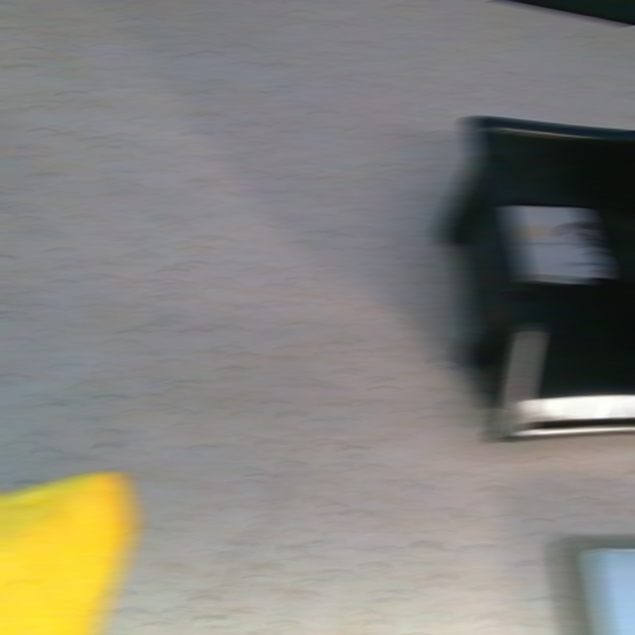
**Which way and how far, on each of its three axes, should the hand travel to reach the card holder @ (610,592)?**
right by 11.7 cm, then down by 17.2 cm, then forward by 10.4 cm

